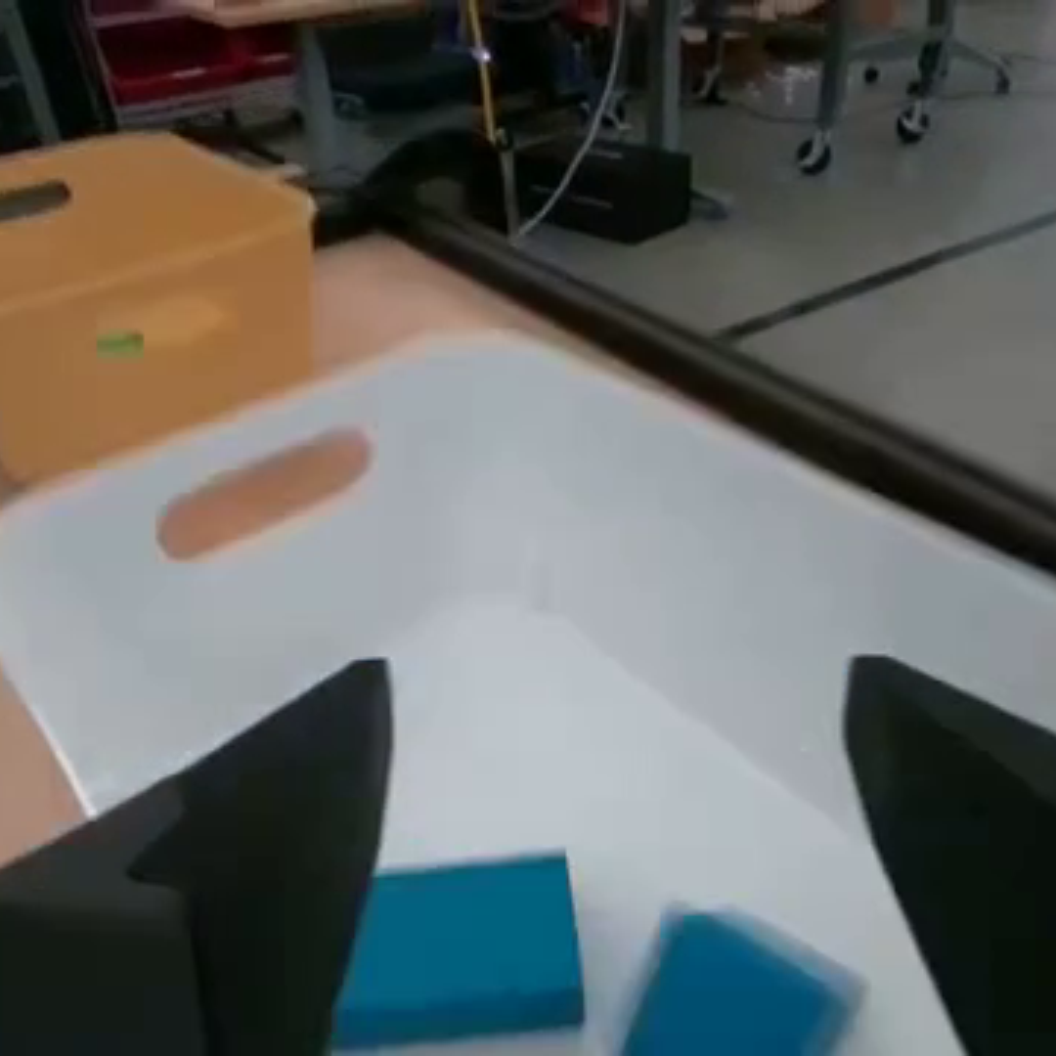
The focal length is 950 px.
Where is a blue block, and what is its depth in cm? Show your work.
Position in the image: (743, 995)
Edge pixels: (646, 984), (858, 984)
Apparent size = 858 - 646 = 212 px
True size: about 3.8 cm
Distance = focal length * true size / apparent size = 950 * 3.8 / 212 = 17.0 cm
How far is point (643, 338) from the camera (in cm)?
37.6
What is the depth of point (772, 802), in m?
0.208
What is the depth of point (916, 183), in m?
2.969
